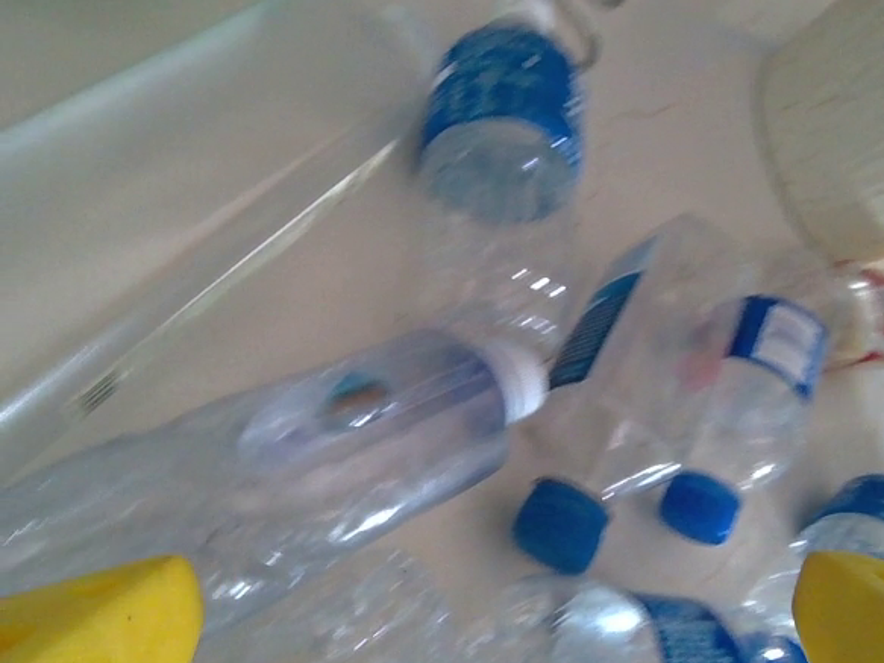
The long bottle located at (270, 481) stays where it is. Does the white cap located at (517, 367) need to be moved left or right to reach it?
Left

To head to the long bottle, should the white cap located at (517, 367) move down or up in the image?
Down

